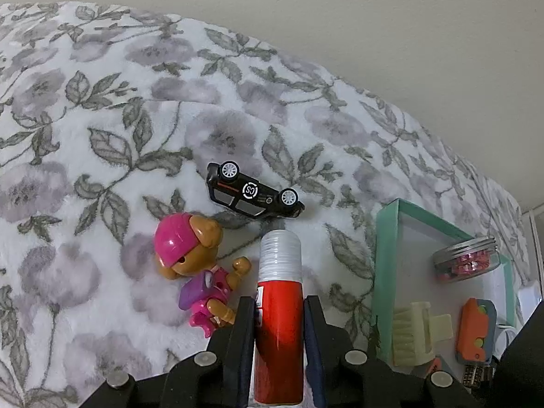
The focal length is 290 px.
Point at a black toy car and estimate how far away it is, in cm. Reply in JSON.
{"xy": [231, 188], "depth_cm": 18.6}
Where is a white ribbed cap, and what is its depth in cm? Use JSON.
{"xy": [280, 259], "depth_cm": 12.1}
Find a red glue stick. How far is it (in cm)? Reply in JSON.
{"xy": [278, 333], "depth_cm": 10.7}
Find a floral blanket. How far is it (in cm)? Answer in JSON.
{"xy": [59, 127], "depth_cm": 18.0}
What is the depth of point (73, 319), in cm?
14.4
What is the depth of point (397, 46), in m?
0.290
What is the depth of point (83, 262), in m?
0.159
